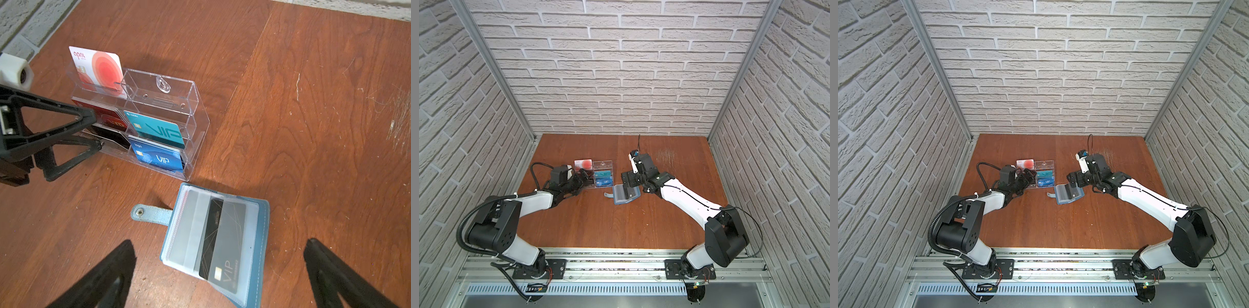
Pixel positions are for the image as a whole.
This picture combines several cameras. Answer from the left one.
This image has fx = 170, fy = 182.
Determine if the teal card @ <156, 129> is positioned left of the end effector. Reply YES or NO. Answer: YES
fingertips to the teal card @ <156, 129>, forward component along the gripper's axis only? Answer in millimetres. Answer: 171 millimetres
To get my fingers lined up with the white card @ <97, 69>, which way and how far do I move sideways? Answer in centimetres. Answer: left by 17.2 centimetres
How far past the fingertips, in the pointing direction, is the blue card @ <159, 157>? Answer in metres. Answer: 0.167 metres
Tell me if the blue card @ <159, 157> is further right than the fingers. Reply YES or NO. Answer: NO
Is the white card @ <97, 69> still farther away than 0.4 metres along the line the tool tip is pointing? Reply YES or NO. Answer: NO
